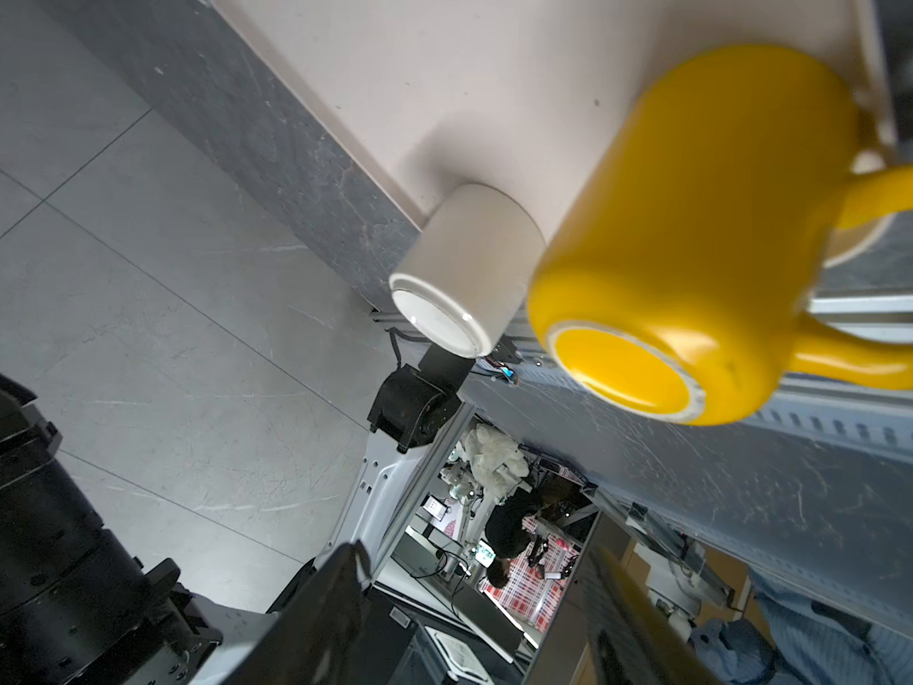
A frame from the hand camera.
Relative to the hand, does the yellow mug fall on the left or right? right
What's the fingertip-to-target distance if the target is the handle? 0.155 meters
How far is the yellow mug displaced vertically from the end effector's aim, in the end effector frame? up 0.059 meters
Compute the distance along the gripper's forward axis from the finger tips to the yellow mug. 0.030 meters
